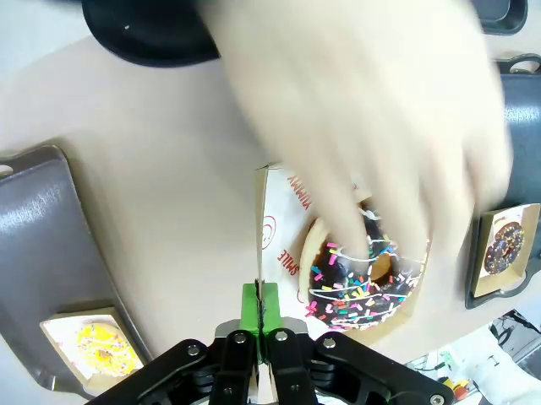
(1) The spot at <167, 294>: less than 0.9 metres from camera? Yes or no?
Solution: Yes
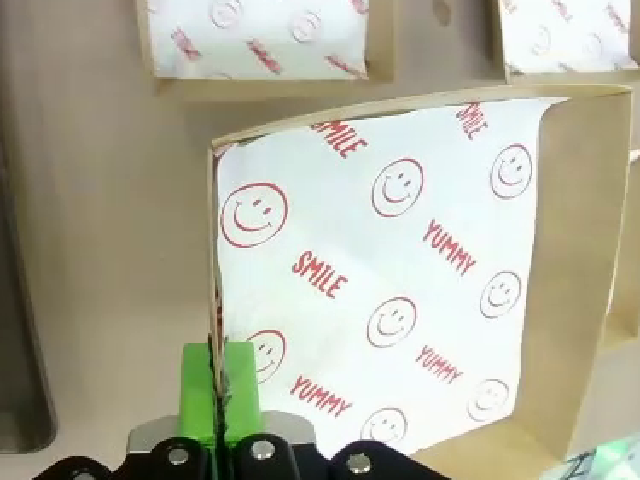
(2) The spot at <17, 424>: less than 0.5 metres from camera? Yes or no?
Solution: Yes
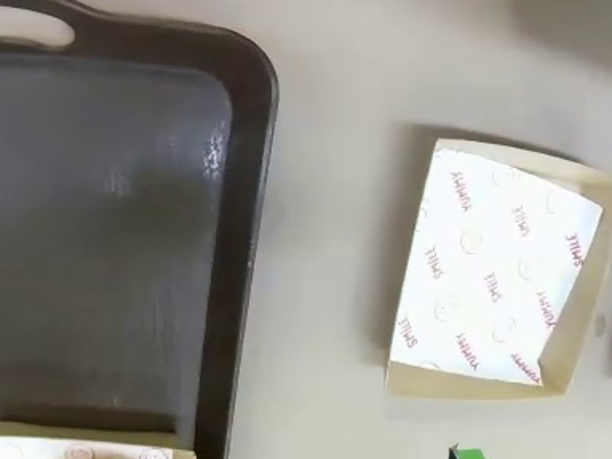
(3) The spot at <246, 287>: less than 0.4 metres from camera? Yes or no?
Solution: Yes
